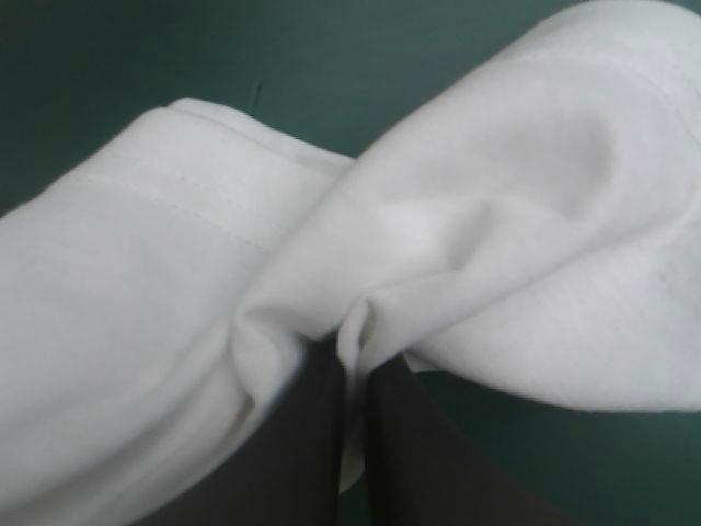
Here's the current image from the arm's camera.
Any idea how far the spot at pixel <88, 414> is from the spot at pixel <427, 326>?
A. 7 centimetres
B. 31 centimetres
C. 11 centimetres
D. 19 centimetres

A. 7 centimetres

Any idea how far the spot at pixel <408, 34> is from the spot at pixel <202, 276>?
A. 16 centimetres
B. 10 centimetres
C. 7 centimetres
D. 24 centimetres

C. 7 centimetres

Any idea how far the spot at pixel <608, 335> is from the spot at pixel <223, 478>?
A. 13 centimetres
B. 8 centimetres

B. 8 centimetres

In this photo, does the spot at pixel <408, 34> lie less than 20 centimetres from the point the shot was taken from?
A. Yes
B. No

A. Yes

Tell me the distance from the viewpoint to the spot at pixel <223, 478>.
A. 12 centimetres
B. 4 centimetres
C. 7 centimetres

C. 7 centimetres

